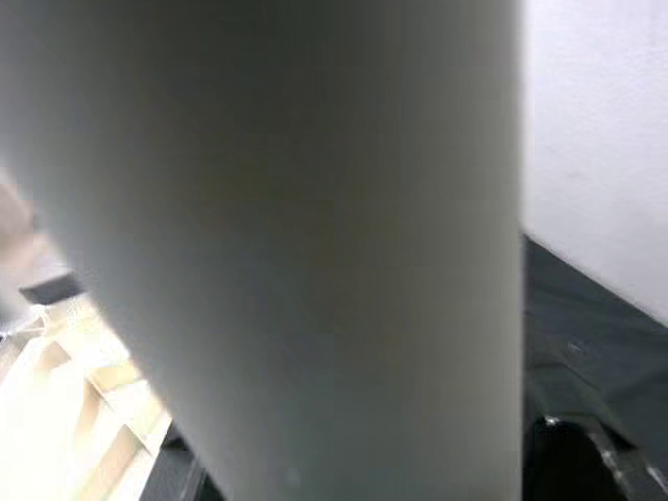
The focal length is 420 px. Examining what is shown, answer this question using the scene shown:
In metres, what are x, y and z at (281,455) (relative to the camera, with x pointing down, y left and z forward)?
(0.030, 0.008, 0.061)

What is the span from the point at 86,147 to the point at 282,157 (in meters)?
0.02

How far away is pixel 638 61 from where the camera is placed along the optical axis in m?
0.30

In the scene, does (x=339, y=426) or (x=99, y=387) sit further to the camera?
(x=99, y=387)

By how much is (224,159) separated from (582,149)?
0.41m

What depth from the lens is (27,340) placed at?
1.677 ft

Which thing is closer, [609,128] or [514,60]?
[514,60]

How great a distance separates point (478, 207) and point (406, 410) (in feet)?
0.10

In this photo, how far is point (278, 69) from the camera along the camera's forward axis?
1.47 inches

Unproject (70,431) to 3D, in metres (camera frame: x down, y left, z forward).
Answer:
(0.186, 0.265, 0.428)

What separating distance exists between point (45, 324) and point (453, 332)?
1.999 ft

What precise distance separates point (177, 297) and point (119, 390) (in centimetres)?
47.6

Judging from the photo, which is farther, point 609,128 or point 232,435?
point 609,128

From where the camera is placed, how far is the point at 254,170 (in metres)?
0.04

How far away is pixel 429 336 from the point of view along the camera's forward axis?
0.182 ft

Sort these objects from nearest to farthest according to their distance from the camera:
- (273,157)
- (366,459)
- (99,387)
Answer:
(273,157) → (366,459) → (99,387)

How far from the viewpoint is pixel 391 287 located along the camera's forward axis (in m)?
0.05

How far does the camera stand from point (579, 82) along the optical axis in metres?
0.35

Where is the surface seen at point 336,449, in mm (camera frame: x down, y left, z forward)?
(30, 0, 62)

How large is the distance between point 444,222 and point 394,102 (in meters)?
0.01

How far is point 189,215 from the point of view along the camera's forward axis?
0.135ft

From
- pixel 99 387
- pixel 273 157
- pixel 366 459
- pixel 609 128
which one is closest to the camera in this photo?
pixel 273 157

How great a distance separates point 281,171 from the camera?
0.04m
